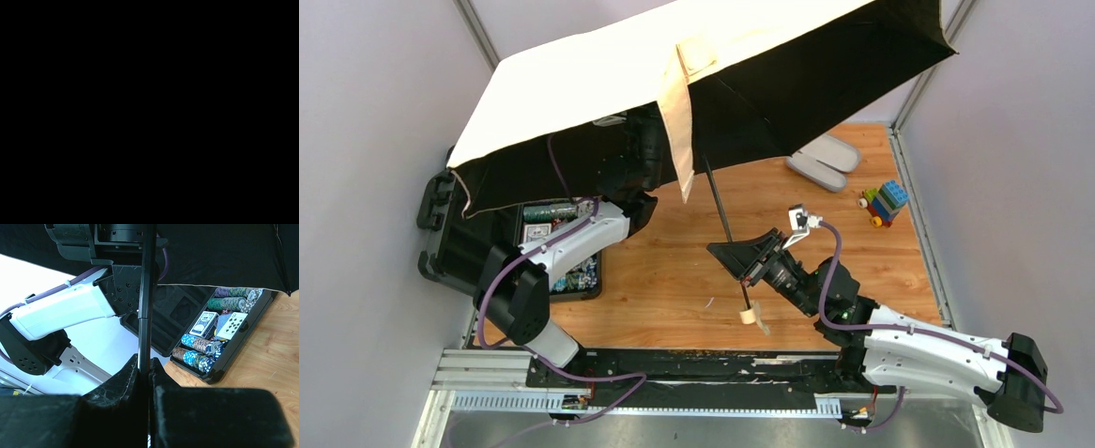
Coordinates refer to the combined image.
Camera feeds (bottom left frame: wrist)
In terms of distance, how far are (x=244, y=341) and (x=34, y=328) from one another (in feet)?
1.53

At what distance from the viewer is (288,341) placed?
421mm

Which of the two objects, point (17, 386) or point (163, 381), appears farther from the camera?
point (17, 386)

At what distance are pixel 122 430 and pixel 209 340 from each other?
54.5 centimetres

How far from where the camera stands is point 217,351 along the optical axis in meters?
0.50

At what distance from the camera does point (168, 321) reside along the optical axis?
0.69 metres

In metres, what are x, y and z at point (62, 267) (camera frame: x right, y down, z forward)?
(-0.115, -0.090, 0.263)

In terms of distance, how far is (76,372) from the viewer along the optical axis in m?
0.41

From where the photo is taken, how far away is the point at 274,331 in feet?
1.53

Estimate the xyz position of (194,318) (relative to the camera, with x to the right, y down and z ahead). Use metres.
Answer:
(0.155, -0.062, 0.686)

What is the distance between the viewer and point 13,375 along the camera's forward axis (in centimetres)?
69.9

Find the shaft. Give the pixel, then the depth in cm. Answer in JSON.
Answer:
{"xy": [146, 317], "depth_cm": 10.9}

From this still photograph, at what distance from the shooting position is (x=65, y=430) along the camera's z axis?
1.25 inches

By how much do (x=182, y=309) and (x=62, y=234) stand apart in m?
0.52

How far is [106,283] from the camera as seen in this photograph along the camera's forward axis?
0.25m

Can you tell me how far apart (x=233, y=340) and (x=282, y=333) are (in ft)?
0.34

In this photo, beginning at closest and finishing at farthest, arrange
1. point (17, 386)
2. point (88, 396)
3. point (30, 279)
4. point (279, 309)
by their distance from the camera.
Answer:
point (88, 396) → point (279, 309) → point (30, 279) → point (17, 386)

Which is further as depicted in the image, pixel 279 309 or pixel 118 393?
pixel 279 309
